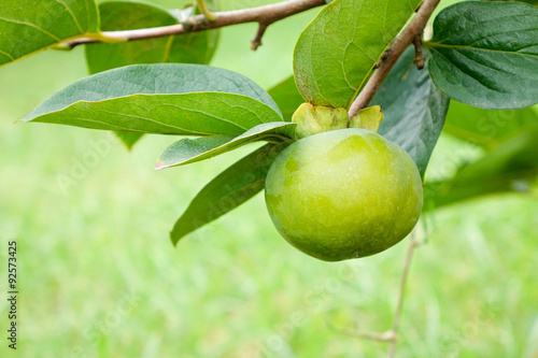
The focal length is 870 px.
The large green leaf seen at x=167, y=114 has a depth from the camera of 365 millimeters.
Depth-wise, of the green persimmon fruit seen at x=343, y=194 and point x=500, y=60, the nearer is the green persimmon fruit seen at x=343, y=194.
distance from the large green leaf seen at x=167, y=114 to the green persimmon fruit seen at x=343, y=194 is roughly 81 millimeters
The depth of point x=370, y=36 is 373 millimeters.
